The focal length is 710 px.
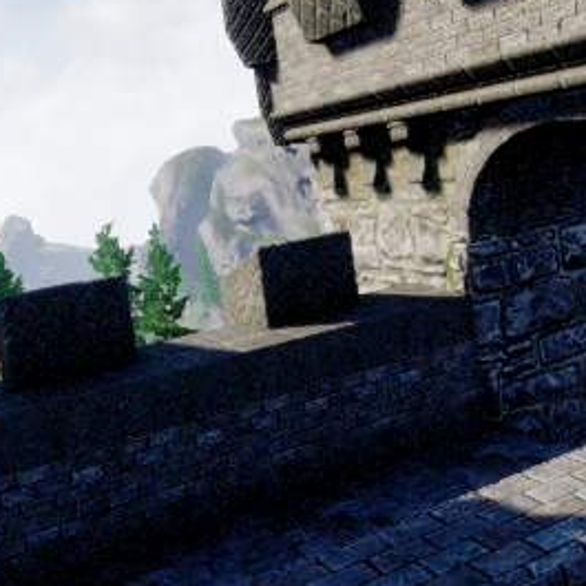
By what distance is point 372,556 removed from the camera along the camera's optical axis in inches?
199

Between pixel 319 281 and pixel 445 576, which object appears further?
pixel 319 281

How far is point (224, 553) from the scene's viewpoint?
7.26 m

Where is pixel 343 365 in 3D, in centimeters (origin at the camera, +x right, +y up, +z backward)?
(51, -76, -843)

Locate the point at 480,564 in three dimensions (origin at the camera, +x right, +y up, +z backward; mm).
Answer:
(1088, -1600, -4884)

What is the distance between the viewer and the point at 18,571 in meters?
6.72

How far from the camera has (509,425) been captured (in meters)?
9.78

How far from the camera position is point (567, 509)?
5451 mm

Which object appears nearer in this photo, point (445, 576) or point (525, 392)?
point (445, 576)

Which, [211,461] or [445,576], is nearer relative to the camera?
[445,576]

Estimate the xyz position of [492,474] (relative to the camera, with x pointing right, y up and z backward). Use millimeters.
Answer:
(2042, -1849, -8445)

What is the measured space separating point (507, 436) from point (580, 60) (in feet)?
14.9

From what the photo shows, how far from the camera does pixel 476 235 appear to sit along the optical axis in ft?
30.4

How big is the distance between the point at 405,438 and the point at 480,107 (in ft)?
13.1

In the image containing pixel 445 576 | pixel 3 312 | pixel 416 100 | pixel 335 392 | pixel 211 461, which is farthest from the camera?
pixel 416 100

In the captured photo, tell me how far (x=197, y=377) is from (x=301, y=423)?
4.56 feet

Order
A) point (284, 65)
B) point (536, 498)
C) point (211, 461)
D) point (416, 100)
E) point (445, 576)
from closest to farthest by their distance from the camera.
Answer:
point (445, 576) < point (536, 498) < point (211, 461) < point (416, 100) < point (284, 65)

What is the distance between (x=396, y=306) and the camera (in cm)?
907

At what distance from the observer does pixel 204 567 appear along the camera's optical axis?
7062mm

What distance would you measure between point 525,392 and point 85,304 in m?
5.75

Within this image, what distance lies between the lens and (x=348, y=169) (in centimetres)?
1101

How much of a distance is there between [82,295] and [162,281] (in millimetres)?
41165

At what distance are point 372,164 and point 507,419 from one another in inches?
147
